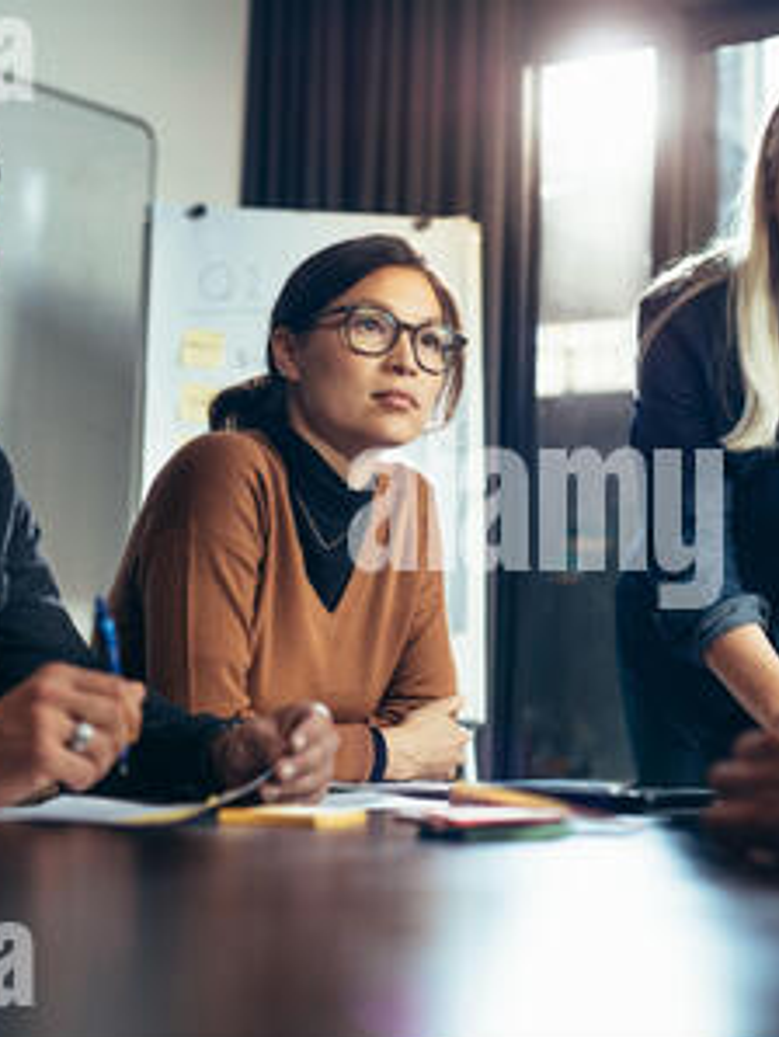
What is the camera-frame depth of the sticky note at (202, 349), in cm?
386.5
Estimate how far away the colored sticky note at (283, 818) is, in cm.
115.8
